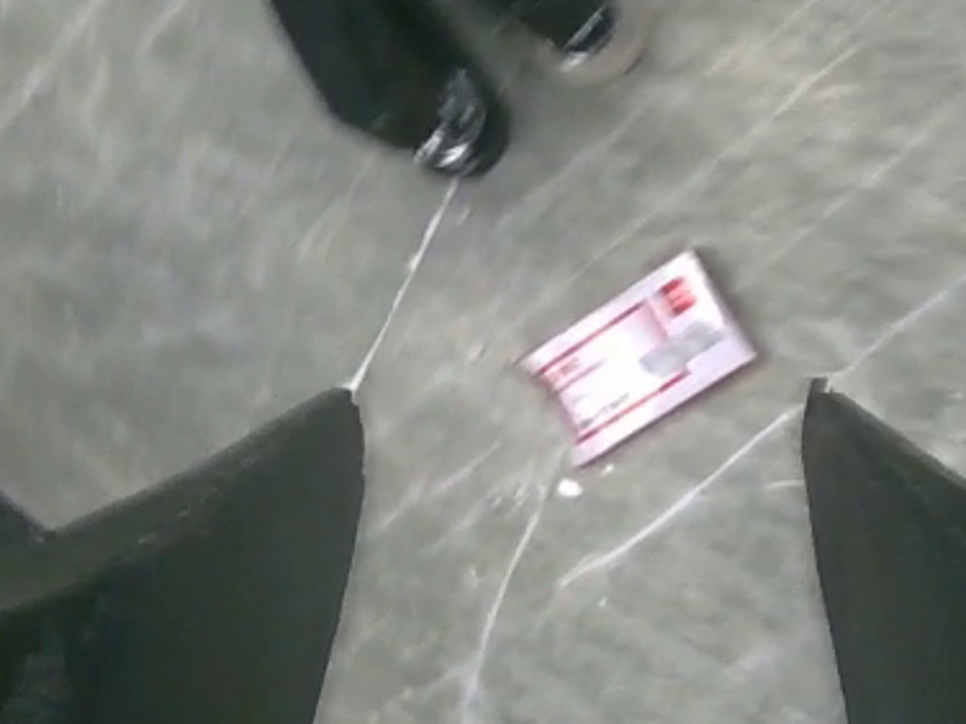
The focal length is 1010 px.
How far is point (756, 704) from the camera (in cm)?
30.9
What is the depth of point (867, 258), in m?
0.300
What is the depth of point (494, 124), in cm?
33.3
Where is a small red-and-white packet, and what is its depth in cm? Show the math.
Location: (664, 340)
Edge pixels: (561, 404), (723, 304)
Size in pixels = √((723 − 561)² + (404 − 304)²) = 190 px
Physical size ≈ 6.0 cm
Distance from the camera = focal length × physical size ÷ size in pixels = 1010 × 6.0 ÷ 190 = 31.9 cm
